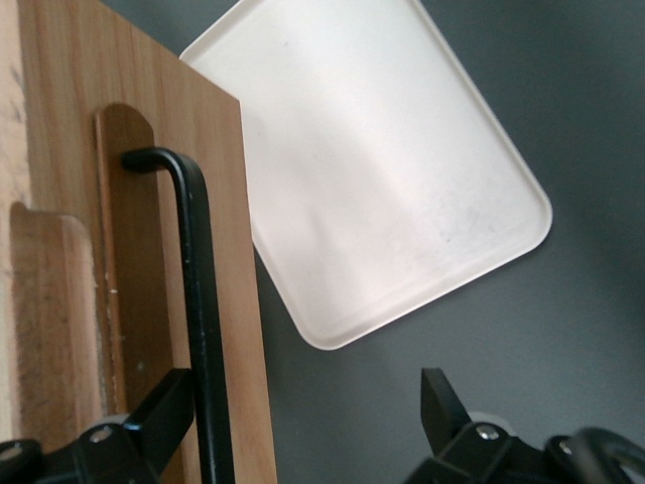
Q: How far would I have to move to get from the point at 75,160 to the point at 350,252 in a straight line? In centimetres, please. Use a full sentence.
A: A string stretched from the point at 75,160 to the point at 350,252 would measure 29.2 cm.
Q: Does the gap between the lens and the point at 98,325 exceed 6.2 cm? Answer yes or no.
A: yes
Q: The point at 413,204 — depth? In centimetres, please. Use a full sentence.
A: The estimated depth of the point at 413,204 from the camera is 38.2 cm.
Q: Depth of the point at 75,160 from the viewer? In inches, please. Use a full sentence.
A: Along the camera's viewing axis, the point at 75,160 is 5.4 in out.
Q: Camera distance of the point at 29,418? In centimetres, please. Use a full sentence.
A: The point at 29,418 is at a depth of 11.9 cm.
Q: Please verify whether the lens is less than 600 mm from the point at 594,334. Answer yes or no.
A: yes
